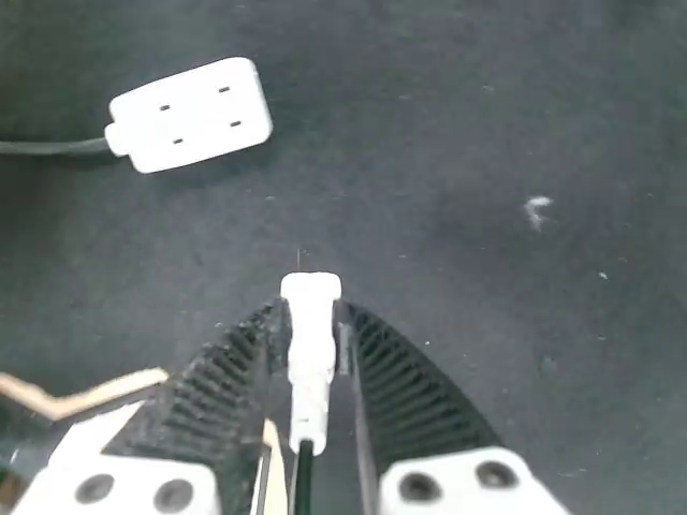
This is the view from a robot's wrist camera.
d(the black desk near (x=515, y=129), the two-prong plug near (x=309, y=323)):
12.0 centimetres.
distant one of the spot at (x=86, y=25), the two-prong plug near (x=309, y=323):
The spot at (x=86, y=25).
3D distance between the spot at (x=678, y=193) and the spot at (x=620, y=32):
7.2 centimetres.
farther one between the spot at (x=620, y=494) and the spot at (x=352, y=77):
The spot at (x=620, y=494).
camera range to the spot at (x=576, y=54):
18.3 centimetres.
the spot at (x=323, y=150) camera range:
19.2 centimetres.
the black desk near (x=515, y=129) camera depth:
19.2 centimetres.
